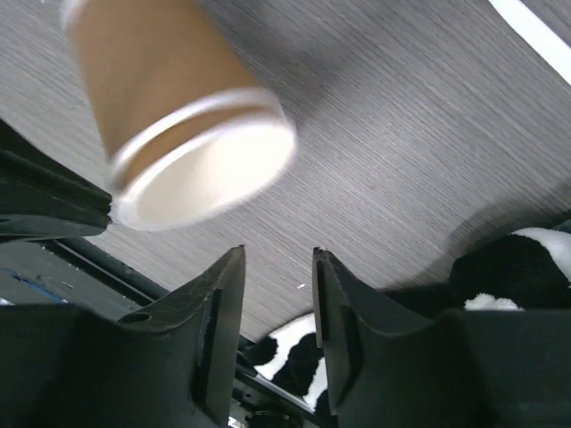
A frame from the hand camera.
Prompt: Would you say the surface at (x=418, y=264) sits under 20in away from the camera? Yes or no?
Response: yes

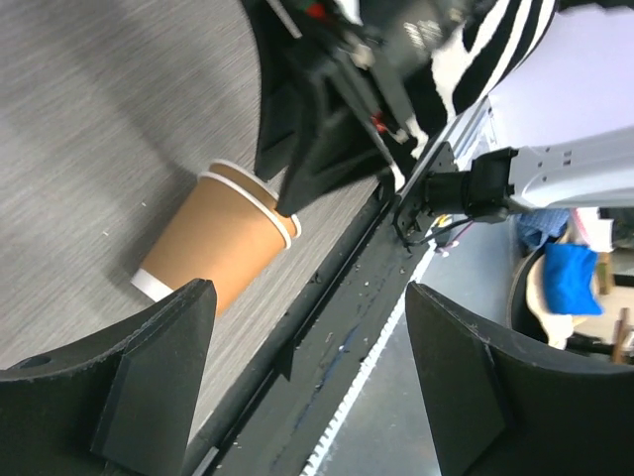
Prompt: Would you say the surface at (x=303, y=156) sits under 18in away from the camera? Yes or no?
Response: yes

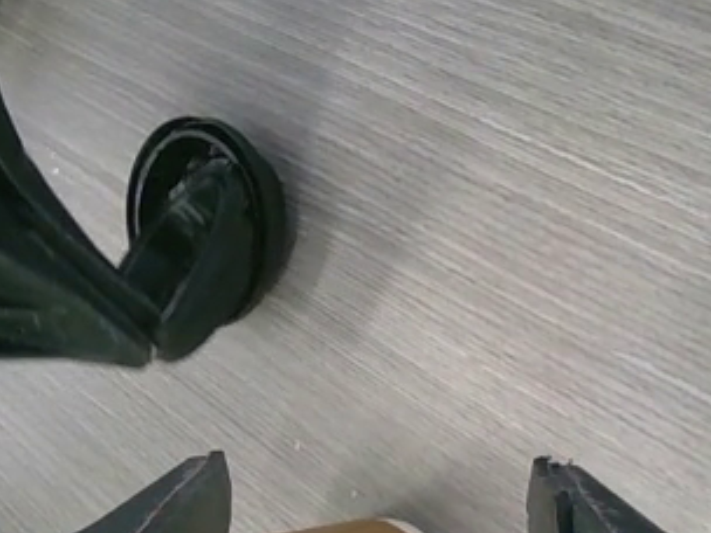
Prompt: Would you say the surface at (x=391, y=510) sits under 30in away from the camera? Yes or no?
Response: yes

